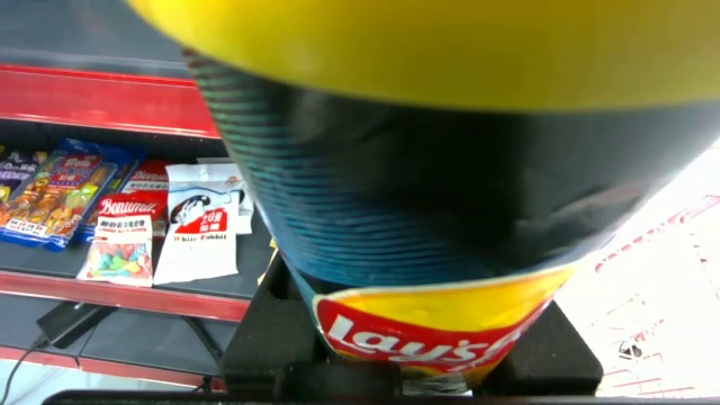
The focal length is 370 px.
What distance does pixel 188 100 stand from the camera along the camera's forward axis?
26.1 cm

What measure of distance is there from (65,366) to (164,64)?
107.6 cm

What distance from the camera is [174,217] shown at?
640mm

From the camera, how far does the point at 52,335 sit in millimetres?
927

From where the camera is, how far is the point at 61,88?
10.55 inches

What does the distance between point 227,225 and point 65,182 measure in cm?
34.6

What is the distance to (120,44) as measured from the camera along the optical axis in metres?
0.279

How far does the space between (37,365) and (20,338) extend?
9.9 centimetres

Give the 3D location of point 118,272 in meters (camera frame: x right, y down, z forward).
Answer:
(-0.402, 0.117, 0.617)

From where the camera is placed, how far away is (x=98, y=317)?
97.5cm

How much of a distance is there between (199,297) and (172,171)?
0.241 meters

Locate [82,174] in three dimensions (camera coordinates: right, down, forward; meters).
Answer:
(-0.532, -0.054, 0.710)

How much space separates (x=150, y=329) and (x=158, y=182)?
492 millimetres

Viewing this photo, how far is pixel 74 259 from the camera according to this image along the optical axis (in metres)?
0.636

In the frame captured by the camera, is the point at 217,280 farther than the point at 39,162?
No

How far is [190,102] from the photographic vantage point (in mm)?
261

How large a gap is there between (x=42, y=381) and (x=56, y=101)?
3.508 ft

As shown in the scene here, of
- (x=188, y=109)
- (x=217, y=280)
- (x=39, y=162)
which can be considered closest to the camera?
(x=188, y=109)

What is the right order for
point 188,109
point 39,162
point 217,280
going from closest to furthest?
point 188,109 → point 217,280 → point 39,162

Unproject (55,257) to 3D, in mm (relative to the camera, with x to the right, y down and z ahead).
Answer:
(-525, 94, 638)

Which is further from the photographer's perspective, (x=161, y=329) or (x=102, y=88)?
(x=161, y=329)

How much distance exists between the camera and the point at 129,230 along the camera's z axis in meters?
0.634

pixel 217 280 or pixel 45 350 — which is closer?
pixel 217 280
